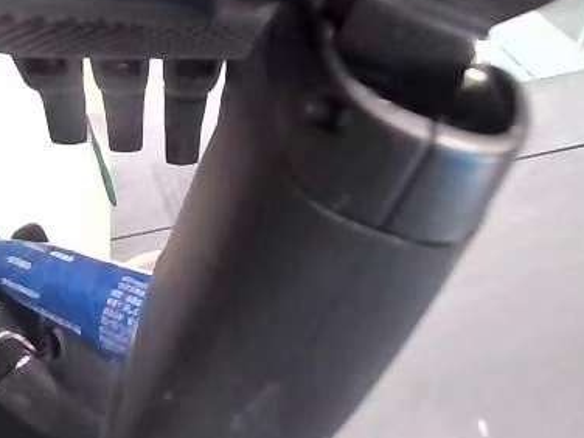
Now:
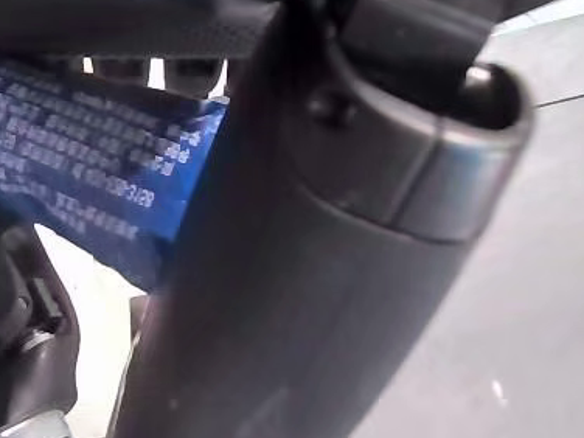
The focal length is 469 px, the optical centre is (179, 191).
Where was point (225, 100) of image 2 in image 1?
moved
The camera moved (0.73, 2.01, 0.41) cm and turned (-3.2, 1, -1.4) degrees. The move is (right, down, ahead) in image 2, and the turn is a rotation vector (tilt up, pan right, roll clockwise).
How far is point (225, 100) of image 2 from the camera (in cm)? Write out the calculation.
In image 1: it moved, so can't triangulate
Depth ~ 7.7 cm
